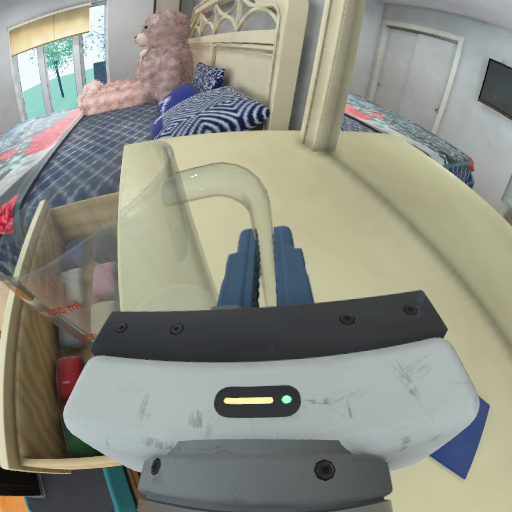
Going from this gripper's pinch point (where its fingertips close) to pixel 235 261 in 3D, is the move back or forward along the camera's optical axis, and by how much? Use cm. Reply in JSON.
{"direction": "back", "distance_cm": 3.7}

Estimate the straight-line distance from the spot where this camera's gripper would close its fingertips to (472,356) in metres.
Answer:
0.381

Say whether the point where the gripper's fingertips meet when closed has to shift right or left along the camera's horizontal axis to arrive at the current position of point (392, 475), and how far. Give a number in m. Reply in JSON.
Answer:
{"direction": "right", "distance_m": 0.137}

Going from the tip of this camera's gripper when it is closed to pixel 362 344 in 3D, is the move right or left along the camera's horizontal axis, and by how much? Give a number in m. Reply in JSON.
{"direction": "right", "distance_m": 0.021}

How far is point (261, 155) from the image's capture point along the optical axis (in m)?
0.621

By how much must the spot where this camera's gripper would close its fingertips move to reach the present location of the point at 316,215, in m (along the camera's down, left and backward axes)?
(-0.065, -0.105, -0.298)

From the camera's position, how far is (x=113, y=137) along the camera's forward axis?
3.795 feet

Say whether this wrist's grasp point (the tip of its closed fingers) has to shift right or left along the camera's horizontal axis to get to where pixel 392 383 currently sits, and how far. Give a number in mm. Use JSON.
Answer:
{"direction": "right", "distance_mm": 24}

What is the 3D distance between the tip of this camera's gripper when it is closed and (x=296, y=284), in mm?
63

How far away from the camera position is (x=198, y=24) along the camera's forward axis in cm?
152.9

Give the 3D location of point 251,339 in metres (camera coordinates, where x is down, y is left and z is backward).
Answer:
(0.023, 0.001, -0.067)

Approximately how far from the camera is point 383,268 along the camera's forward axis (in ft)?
1.261

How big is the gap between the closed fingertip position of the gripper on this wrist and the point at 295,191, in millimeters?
377

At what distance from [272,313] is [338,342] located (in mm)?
22

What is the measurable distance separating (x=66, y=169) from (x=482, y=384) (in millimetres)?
1481

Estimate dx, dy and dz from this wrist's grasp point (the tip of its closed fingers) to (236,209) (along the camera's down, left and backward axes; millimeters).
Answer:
(-72, 41, -283)

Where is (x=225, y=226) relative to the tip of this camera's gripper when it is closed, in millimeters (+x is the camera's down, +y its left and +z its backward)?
(-38, 56, -248)

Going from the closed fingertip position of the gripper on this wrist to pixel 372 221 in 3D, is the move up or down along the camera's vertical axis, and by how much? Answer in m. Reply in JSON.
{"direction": "up", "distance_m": 0.059}

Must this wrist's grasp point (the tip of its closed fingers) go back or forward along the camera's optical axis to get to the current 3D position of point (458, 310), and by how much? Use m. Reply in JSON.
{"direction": "forward", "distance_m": 0.172}

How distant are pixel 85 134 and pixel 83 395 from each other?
1.717 m
